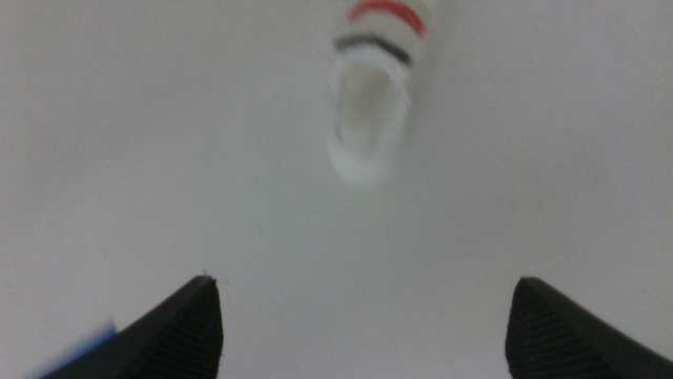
What's the horizontal offset of the shoe at (374, 103) from the tool tip in this view?
right by 0.016 m
I need the approach-axis distance from the fingertips to the shoe at (374, 103).
A: 0.180 m
B: 0.439 m
C: 0.281 m
A: 0.180 m
What up/down adjustment of the end effector, in its own frame, centers it on the shoe at (374, 103)?
A: up by 0.024 m
B: down by 0.024 m
A: up by 0.024 m
